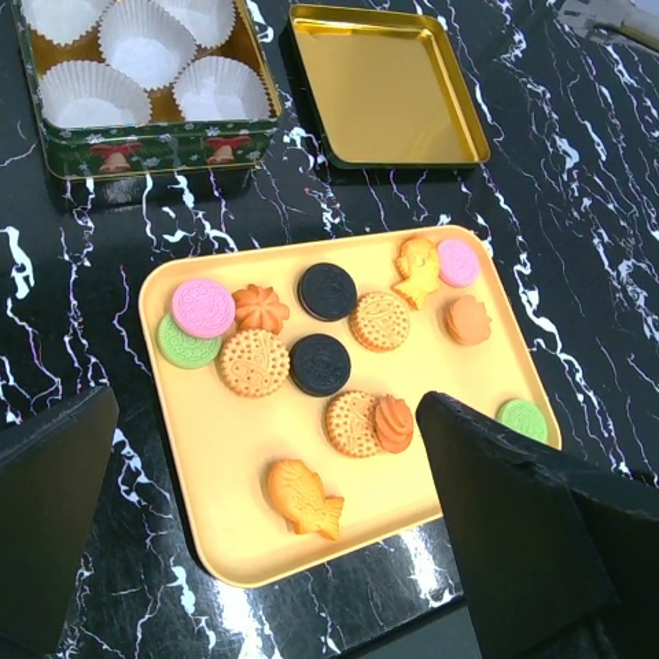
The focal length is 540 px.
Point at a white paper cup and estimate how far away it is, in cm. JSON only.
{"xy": [85, 95], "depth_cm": 39.4}
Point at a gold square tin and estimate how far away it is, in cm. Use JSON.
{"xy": [385, 76], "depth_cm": 52.0}
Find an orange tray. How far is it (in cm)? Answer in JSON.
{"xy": [225, 435], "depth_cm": 35.9}
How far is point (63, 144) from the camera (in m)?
0.349
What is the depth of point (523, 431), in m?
0.427
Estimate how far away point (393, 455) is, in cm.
39.3
